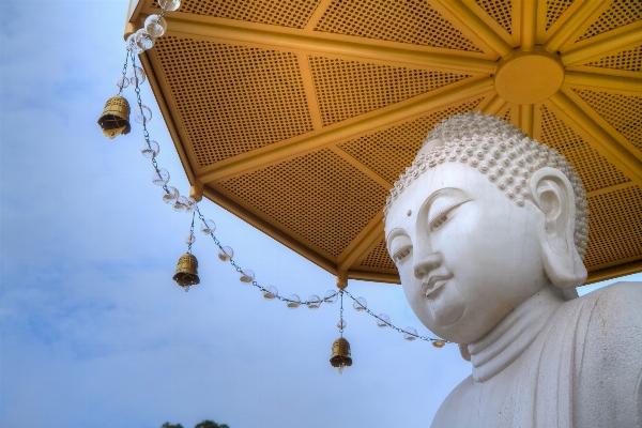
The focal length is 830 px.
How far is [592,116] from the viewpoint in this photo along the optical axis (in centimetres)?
646

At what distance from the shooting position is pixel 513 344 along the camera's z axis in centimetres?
354

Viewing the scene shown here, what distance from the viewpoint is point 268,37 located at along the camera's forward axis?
234 inches

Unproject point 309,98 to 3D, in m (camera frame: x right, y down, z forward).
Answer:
(-0.09, -0.89, 6.40)

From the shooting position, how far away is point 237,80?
629 centimetres

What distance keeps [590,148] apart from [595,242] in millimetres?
964

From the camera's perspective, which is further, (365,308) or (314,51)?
(365,308)

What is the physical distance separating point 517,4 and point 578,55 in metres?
0.60

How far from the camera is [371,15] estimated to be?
5.95m

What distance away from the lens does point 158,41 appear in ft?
19.7

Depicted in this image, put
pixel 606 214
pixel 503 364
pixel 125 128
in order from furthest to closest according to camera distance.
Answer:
pixel 606 214, pixel 125 128, pixel 503 364

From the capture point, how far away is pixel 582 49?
19.6 ft

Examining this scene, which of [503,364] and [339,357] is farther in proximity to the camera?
[339,357]

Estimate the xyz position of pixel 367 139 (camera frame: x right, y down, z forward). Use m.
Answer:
(0.38, -0.60, 6.66)

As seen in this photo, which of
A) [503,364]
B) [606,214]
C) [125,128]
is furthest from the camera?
[606,214]

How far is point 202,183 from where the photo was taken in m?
6.82

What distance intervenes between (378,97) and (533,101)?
1196 mm

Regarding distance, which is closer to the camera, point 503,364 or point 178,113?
point 503,364

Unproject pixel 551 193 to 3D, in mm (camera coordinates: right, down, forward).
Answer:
(1059, -96, 3791)

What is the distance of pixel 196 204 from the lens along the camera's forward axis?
676cm

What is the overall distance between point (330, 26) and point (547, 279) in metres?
3.03

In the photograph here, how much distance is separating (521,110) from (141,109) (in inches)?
115

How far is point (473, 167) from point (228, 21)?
8.90 ft
